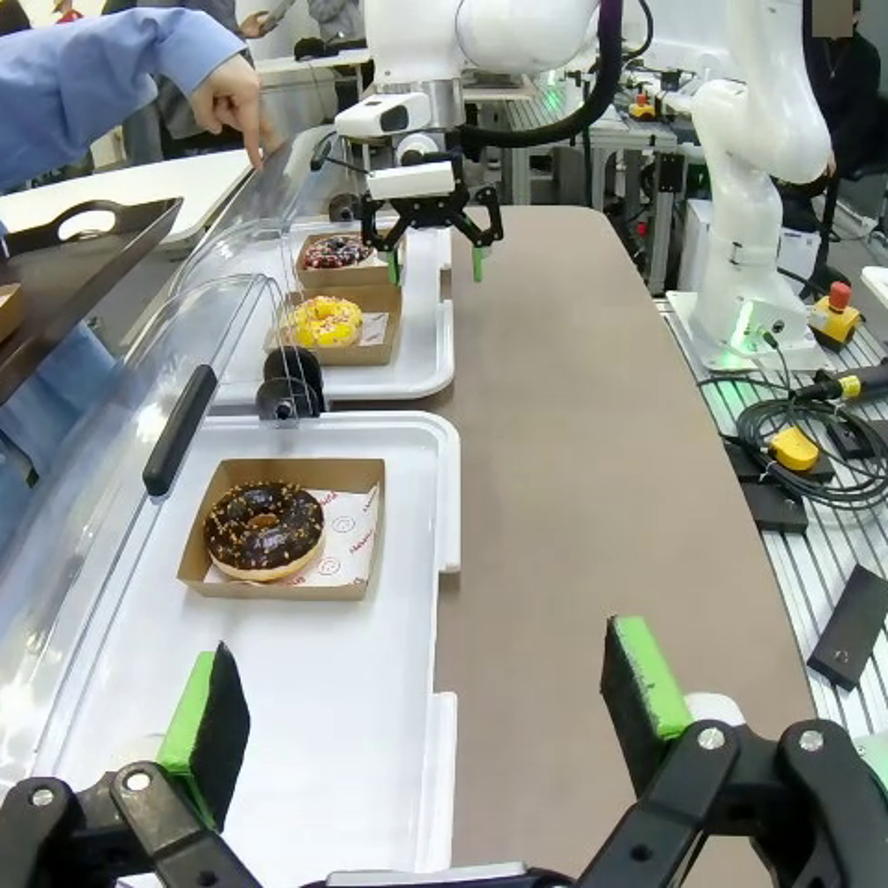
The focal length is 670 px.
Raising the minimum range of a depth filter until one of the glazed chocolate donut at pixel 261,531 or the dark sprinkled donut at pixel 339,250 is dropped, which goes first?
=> the glazed chocolate donut
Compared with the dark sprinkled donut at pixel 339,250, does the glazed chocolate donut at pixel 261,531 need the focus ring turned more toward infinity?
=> no
